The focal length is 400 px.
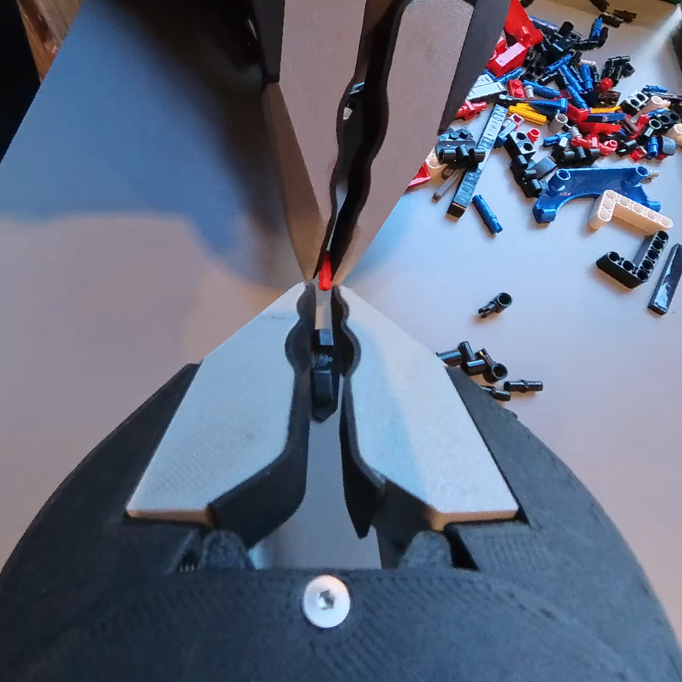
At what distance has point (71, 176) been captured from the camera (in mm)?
186

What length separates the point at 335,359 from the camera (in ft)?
0.563

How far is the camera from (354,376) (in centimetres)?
9.5

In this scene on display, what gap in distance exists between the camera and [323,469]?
0.160 meters

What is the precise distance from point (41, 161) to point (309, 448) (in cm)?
18.9

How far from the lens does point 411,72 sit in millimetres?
129

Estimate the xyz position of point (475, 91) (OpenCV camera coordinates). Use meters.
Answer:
(0.079, -0.148, 0.236)

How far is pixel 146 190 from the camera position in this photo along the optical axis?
19.0 cm

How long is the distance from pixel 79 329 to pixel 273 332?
108 millimetres

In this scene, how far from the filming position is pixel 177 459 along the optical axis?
0.236ft

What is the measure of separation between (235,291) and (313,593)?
14.6 centimetres

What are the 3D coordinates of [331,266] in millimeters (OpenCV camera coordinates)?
(-4, -28, 149)

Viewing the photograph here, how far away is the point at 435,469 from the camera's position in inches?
2.87

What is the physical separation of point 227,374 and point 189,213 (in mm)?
129

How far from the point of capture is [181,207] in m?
0.190

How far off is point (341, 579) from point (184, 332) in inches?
5.47

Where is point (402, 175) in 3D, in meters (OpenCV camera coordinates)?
(0.021, -0.058, 0.139)

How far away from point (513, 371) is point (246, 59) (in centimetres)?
23.0
